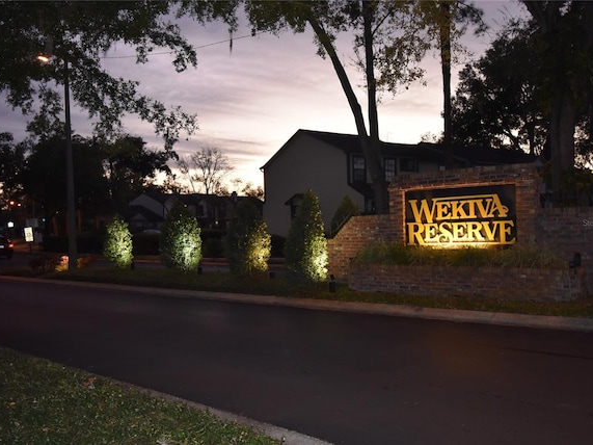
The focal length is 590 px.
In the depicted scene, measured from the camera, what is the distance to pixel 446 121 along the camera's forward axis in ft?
73.5

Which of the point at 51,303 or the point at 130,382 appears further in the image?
the point at 51,303

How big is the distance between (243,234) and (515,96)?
105 feet

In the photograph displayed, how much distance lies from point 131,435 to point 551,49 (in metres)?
14.0

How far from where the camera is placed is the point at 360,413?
6.21 meters

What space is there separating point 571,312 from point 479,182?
4.29 meters

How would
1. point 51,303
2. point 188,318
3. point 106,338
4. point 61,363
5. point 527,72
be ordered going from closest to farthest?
point 61,363 → point 106,338 → point 188,318 → point 51,303 → point 527,72

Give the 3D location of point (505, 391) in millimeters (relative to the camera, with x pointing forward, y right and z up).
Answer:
(6849, 2400, -1942)

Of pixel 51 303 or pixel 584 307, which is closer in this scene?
pixel 584 307

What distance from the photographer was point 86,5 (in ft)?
32.1

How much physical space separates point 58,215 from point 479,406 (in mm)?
62969

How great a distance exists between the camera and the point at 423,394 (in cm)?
680

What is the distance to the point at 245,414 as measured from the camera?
20.6 feet

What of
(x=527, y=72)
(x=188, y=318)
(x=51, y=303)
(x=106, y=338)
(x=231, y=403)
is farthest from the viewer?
(x=527, y=72)

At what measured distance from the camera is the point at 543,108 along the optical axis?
15489mm

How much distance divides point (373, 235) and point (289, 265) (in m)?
2.65

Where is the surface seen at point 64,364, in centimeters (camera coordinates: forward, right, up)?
(885, -348, -213)

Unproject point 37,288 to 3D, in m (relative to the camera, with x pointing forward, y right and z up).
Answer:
(21.31, -9.37, -2.39)

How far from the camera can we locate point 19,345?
1051 centimetres

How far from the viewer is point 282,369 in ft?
26.9

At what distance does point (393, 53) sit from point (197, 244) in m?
9.57

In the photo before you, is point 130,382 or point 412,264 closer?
point 130,382

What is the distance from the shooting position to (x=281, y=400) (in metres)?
6.72
